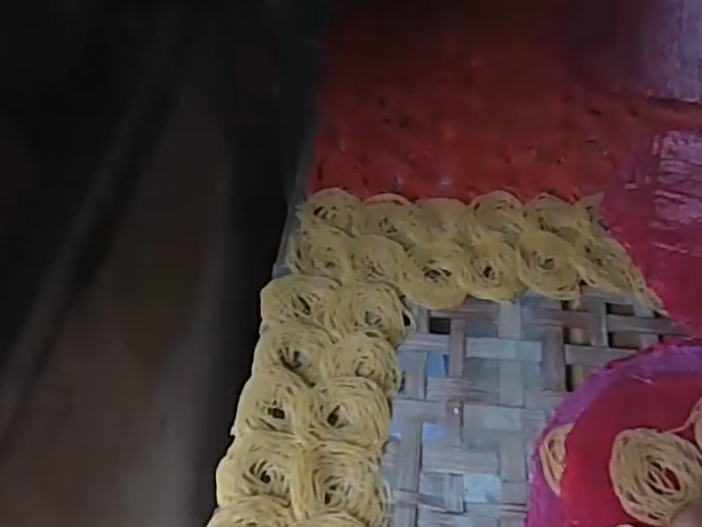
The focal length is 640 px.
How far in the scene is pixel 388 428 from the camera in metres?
0.51

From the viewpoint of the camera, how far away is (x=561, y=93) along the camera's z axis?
759 millimetres

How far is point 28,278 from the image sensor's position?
742mm

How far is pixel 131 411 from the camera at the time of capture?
0.98 metres

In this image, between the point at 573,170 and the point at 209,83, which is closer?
the point at 573,170

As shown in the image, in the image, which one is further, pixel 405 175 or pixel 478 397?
pixel 405 175

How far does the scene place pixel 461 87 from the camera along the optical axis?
2.579 ft

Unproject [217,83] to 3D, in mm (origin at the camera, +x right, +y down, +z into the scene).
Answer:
(-268, -363, 1310)

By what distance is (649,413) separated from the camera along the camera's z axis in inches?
19.05

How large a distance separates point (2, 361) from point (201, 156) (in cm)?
60.6

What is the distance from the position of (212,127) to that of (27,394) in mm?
677

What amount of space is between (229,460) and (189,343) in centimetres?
71.8

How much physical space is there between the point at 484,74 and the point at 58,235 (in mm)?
553

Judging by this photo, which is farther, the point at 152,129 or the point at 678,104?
the point at 152,129

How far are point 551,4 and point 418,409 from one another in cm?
63.0

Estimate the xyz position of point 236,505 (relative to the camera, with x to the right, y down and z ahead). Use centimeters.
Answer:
(-8.3, 17.5, 45.9)

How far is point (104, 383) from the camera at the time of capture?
2.985 feet

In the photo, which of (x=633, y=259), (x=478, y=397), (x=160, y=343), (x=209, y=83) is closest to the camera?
(x=478, y=397)

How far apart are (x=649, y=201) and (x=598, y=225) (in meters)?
0.06

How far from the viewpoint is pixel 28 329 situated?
73.0 cm

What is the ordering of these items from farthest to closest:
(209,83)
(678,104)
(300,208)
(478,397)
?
1. (209,83)
2. (678,104)
3. (300,208)
4. (478,397)

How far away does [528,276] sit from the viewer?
58.9 cm

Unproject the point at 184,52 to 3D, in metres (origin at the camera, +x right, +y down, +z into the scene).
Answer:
(-0.300, -0.381, 1.179)
